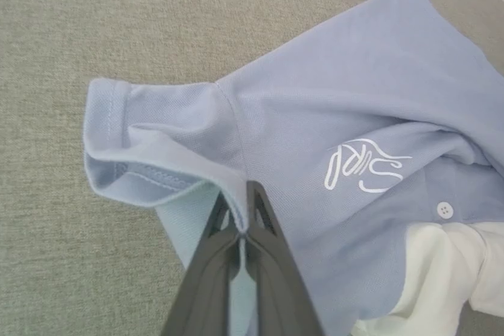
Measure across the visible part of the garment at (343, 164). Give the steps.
True size ~ 18.9 cm
Edge pixels: (301, 34), (390, 311)
Apparent size = sqrt((390 - 301)**2 + (311 - 34)**2) = 291 px
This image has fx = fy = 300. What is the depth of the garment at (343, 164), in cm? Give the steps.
Depth = focal length * true size / apparent size = 300 * 18.9 / 291 = 19.5 cm
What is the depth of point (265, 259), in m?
0.071
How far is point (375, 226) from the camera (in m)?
0.185
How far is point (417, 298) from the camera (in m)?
0.150
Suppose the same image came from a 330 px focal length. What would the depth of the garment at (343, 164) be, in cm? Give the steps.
Depth = focal length * true size / apparent size = 330 * 18.9 / 291 = 21.4 cm
